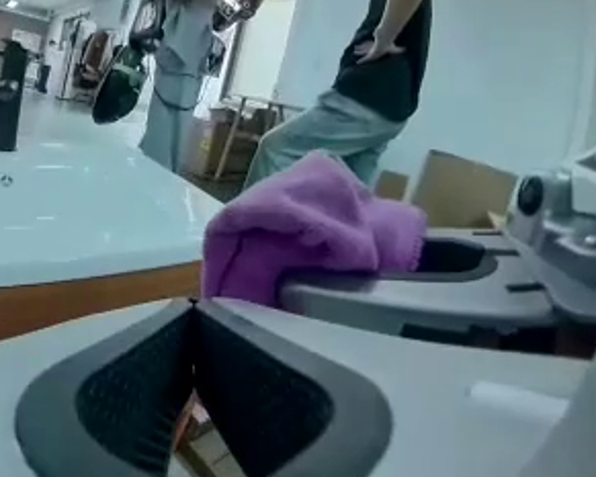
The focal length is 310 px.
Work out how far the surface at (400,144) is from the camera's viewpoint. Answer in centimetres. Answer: around 230.7 cm
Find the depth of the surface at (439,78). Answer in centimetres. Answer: around 208.1 cm
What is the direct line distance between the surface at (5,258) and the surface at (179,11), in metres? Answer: around 1.291 m
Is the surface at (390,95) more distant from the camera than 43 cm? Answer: yes
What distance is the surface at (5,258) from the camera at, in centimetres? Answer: around 18.3 cm
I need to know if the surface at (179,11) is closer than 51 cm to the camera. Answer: no
